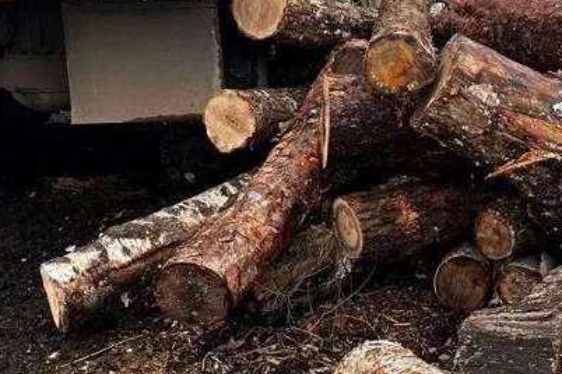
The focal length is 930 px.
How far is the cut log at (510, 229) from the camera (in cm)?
350.0
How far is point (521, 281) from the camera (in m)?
3.408
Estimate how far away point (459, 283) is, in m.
3.559
